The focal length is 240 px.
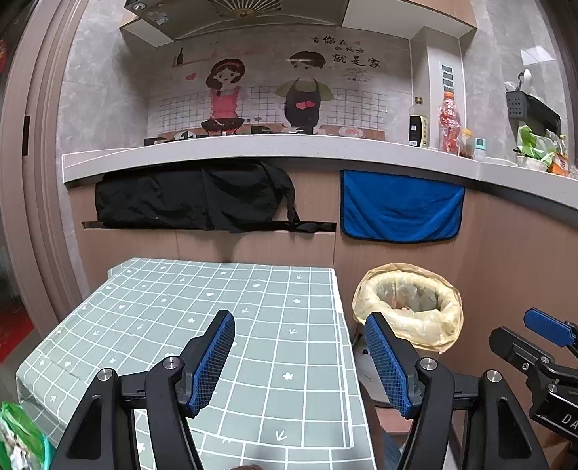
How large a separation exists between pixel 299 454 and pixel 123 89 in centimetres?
138.5

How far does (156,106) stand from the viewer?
3.446 feet

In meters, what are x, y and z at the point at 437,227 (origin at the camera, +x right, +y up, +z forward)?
(0.400, 0.027, 0.570)

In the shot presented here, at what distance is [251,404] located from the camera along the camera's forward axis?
0.249 m

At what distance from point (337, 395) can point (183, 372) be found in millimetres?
276

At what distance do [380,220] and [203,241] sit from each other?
0.473 metres

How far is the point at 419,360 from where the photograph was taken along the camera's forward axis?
0.231ft

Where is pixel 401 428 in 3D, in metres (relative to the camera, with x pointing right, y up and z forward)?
(0.269, -0.465, 0.403)

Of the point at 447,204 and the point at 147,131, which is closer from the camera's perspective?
the point at 447,204

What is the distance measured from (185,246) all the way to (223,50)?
1.025 m

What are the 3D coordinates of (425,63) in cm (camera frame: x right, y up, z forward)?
(60.1, 79.1, 76.5)

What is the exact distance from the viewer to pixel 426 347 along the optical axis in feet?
1.222

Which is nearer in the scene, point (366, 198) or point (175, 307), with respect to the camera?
point (175, 307)

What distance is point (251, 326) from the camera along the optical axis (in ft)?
1.333

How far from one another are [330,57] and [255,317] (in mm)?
1163

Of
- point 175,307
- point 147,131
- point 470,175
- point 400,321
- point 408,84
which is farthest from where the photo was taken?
point 147,131

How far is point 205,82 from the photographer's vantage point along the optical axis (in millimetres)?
1008

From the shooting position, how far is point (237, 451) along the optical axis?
18.3 cm

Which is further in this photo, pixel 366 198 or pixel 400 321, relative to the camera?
pixel 366 198

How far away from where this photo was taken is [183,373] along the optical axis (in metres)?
0.068

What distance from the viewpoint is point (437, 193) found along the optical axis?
54.9 cm

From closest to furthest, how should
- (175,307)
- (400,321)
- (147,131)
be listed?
(400,321) < (175,307) < (147,131)

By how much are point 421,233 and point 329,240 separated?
0.831ft
